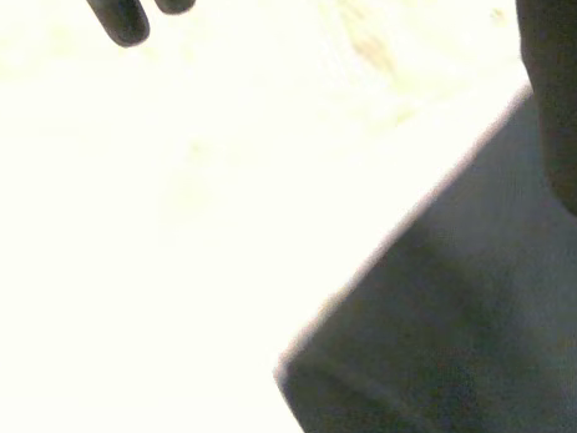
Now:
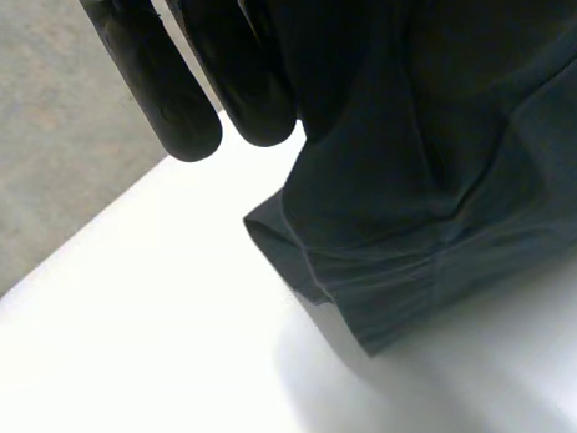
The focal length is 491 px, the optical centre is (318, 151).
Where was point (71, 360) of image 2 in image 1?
out of view
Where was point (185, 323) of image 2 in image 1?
out of view
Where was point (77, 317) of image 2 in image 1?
out of view
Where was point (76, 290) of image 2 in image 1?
[57, 407]
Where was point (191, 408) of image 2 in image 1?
out of view
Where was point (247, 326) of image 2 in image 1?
out of view
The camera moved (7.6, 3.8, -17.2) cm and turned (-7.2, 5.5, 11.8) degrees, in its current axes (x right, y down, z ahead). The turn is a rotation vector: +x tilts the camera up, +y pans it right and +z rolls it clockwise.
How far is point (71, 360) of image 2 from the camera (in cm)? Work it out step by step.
In image 1: out of view, so can't triangulate
Depth by eye ≈ 45.8 cm
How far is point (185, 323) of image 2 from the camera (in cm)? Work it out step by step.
In image 1: out of view, so can't triangulate
Depth by eye ≈ 40.0 cm
